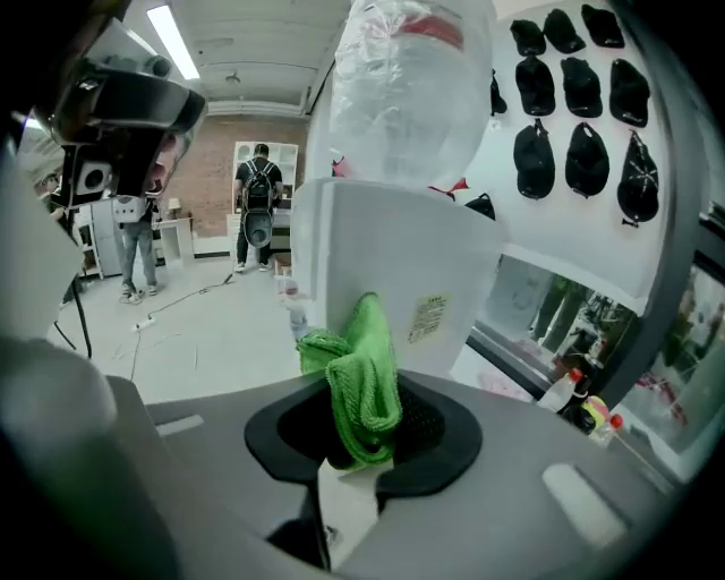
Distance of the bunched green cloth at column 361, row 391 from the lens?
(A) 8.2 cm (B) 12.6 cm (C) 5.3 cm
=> A
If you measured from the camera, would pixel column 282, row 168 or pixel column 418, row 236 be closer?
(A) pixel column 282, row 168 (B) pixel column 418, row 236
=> B
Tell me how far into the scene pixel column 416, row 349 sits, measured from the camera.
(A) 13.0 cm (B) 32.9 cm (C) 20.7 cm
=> C
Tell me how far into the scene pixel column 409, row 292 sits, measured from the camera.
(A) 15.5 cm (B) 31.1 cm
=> A
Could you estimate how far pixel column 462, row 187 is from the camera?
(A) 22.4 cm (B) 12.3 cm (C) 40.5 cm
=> A
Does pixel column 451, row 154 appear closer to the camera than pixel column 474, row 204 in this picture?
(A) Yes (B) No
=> A
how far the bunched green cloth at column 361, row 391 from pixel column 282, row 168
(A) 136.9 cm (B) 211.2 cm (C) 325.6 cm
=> C
